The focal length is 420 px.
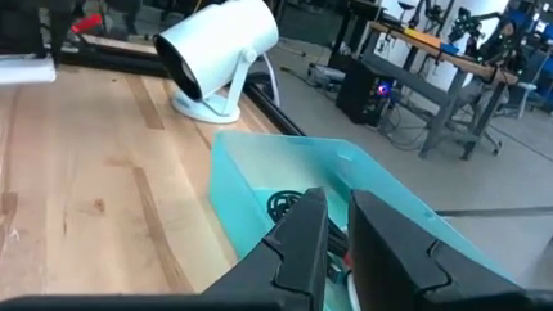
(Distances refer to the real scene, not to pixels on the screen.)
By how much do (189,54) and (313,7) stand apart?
434.3 cm

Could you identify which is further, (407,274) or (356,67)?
(356,67)

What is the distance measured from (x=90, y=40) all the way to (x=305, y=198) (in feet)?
2.37

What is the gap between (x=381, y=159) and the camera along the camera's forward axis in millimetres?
3101

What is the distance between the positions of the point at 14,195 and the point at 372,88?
3.33m

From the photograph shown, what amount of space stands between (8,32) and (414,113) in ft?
11.05

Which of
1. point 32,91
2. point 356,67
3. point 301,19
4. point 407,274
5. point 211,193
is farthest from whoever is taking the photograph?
point 301,19

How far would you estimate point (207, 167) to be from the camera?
497 mm

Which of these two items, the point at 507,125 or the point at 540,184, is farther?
the point at 507,125

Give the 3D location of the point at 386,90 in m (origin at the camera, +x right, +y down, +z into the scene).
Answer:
(0.946, -0.559, 3.515)

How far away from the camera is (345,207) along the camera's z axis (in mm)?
498

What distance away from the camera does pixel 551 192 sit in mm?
3583

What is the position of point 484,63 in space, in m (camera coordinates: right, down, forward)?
(1.672, -0.740, 3.220)

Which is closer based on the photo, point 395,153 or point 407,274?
point 407,274

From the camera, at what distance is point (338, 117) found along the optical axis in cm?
366.9

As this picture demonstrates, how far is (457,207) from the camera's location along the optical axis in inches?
107.03

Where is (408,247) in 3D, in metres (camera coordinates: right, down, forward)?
(0.023, 0.016, 0.072)

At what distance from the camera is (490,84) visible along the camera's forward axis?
10.687 feet

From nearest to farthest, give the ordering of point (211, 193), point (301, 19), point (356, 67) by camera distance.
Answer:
point (211, 193) → point (356, 67) → point (301, 19)

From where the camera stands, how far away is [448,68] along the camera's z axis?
3.46 m

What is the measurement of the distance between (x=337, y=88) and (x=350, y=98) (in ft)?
2.15

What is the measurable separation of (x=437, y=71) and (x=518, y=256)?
5.741ft

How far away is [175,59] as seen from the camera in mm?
591
